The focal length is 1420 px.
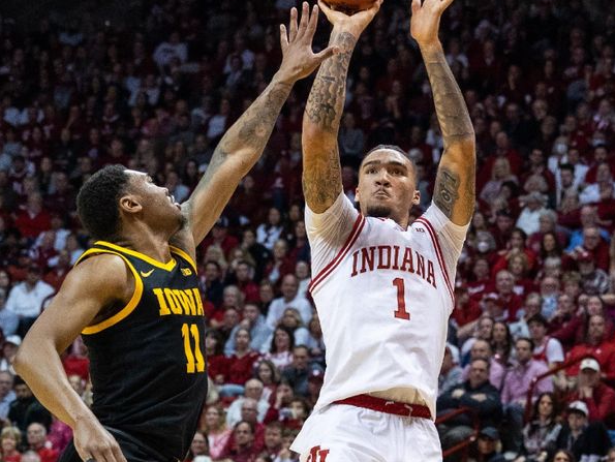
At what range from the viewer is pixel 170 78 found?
23.2m

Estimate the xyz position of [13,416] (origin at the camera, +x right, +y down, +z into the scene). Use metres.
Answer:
(-3.23, 2.04, 15.55)

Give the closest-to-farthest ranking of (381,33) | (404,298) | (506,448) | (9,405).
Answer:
(404,298)
(506,448)
(9,405)
(381,33)

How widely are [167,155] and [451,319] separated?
6727mm

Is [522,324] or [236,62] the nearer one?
[522,324]

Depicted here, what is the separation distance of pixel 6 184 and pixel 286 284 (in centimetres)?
679

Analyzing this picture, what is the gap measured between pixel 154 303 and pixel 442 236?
1.56 m

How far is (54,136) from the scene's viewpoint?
22.6 meters

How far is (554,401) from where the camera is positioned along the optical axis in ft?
42.0

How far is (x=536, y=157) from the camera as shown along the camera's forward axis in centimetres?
1705

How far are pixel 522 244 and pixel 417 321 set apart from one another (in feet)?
32.2

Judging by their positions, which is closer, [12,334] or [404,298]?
[404,298]

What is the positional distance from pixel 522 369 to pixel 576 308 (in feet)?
3.92

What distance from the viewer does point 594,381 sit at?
12730 mm

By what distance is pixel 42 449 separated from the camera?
47.2ft

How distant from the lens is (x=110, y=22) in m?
26.0

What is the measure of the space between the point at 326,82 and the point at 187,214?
83 centimetres

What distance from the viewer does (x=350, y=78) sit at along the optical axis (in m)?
20.9

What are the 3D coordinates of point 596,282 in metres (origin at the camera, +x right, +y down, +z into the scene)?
(2.97, 0.53, 14.62)

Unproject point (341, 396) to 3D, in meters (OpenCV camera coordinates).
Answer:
(0.14, 0.68, 5.80)

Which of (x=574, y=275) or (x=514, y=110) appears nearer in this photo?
(x=574, y=275)

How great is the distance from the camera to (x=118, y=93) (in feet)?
75.0

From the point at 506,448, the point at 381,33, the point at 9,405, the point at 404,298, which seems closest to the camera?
the point at 404,298
